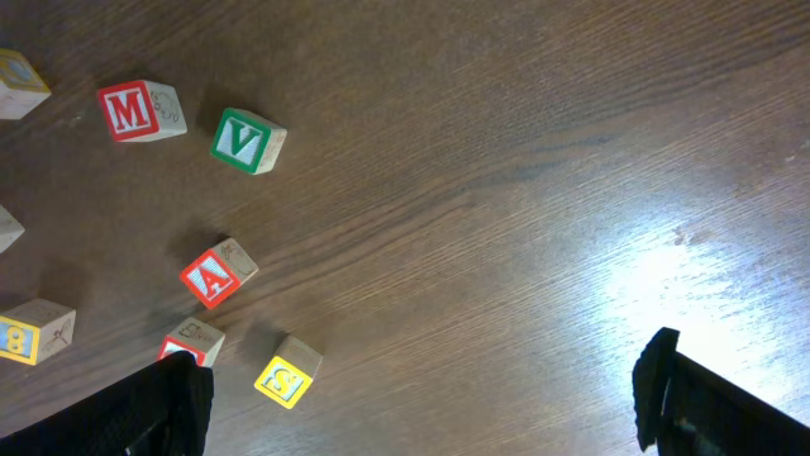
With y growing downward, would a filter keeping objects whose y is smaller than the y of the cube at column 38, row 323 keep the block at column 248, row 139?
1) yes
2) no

1

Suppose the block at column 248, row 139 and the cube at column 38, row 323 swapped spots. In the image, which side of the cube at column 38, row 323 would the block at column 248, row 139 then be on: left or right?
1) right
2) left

2

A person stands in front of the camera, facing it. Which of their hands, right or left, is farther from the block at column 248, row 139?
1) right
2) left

2

